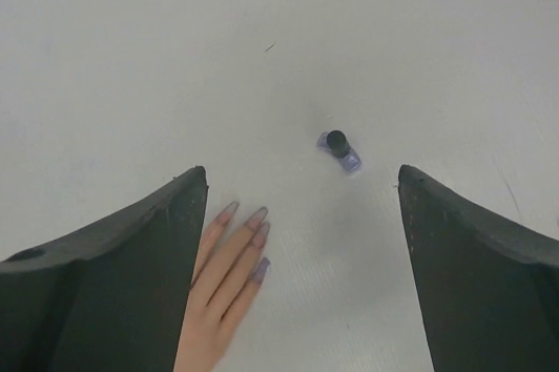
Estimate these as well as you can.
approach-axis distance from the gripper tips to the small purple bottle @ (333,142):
10 cm.
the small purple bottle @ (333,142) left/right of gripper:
Right.
